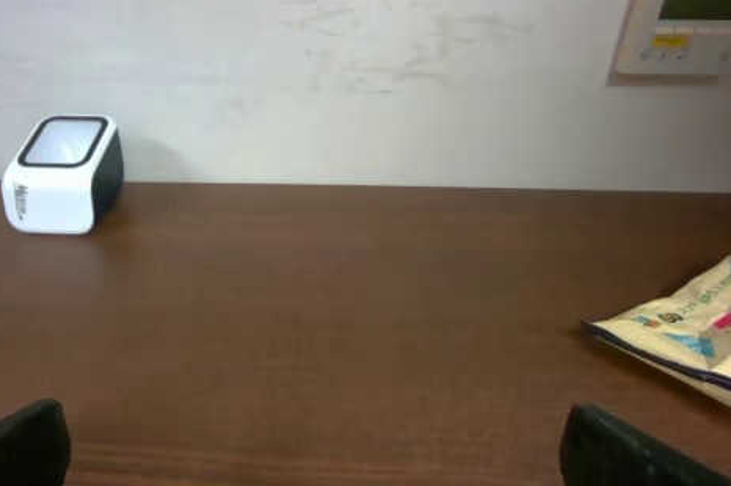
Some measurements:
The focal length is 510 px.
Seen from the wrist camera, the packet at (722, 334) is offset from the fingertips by 27.4 cm right.
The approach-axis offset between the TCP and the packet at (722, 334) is 21.2 cm.
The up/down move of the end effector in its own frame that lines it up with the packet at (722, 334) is 12.7 cm down.
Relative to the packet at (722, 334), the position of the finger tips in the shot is lower.
